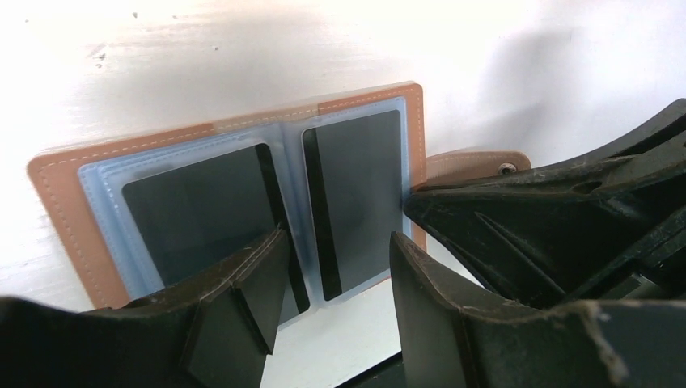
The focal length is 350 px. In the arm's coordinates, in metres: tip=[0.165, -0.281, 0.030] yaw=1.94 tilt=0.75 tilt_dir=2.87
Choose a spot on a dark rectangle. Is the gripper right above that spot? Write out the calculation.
Dark rectangle: pixel (353, 157)
Going straight down, the gripper lands at: (316, 220)
Gap right in the picture ≈ 0.020 m
Gap up in the picture ≈ 0.029 m
Picture right, in the arm's axes = (cos(yaw), sin(yaw)) = (cos(1.94), sin(1.94)) = (-0.361, 0.933)
Picture up, in the arm's axes = (-sin(yaw), cos(yaw)) = (-0.933, -0.361)
Move = gap right × picture right + gap up × picture up = 0.020 × (-0.361, 0.933) + 0.029 × (-0.933, -0.361) = (-0.034, 0.008) m
New position = tip + move = (0.165, -0.281) + (-0.034, 0.008) = (0.131, -0.273) m
Distance to move = √((-0.034)² + 0.008²) = 0.035 m
Lined up (within 0.02 m)? 0.035 ≥ 0.02, so no
